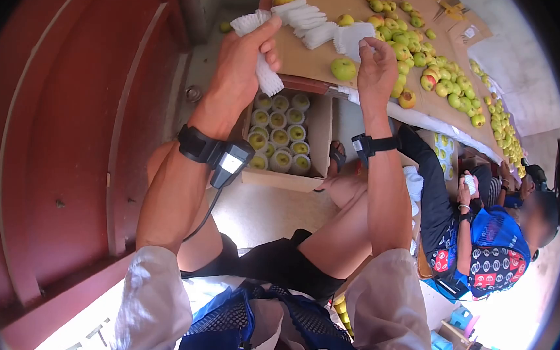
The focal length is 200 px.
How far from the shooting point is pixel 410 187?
704mm

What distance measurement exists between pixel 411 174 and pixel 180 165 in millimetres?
823

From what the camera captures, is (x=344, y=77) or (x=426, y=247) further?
(x=426, y=247)

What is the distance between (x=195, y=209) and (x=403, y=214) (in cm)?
33.4

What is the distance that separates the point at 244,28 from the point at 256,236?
0.731 metres

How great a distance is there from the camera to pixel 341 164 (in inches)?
32.71

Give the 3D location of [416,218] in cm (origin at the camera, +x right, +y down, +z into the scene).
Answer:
(57.8, 17.5, 68.2)

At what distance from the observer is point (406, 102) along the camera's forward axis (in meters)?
0.461

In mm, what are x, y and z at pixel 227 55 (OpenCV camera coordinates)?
(-59, -141, 200)

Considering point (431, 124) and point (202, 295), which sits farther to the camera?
point (431, 124)

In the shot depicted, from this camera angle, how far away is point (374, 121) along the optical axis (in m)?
0.297

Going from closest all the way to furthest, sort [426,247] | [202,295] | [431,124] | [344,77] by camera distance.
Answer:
[202,295] → [344,77] → [431,124] → [426,247]

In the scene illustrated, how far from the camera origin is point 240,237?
77.1 centimetres

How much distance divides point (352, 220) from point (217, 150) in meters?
0.313

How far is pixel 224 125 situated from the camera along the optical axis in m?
0.238

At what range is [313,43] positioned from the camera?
0.432 m

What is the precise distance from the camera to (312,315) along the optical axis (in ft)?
0.873

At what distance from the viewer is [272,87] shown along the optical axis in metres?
0.270

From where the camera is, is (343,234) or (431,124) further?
(431,124)

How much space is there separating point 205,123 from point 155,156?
13.4 centimetres

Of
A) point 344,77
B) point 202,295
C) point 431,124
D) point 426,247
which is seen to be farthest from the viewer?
point 426,247

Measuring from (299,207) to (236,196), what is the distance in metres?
0.265

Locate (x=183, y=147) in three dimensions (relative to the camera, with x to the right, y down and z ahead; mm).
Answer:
(-116, -34, 222)
